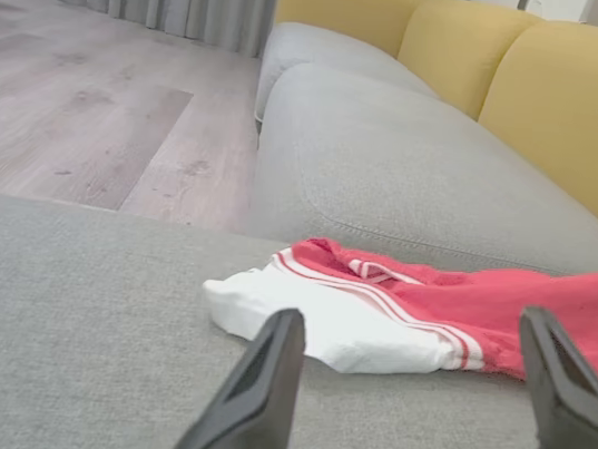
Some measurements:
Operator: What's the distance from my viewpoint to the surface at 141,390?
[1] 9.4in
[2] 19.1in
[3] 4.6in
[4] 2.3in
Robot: 1
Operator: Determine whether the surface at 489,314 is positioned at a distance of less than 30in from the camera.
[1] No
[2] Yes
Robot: 2
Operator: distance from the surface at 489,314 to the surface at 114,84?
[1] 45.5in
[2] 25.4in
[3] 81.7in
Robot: 3
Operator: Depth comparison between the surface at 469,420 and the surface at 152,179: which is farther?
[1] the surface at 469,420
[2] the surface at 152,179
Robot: 2
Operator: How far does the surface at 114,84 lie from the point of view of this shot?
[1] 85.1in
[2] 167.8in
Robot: 1
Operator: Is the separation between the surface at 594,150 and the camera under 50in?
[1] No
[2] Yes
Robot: 2
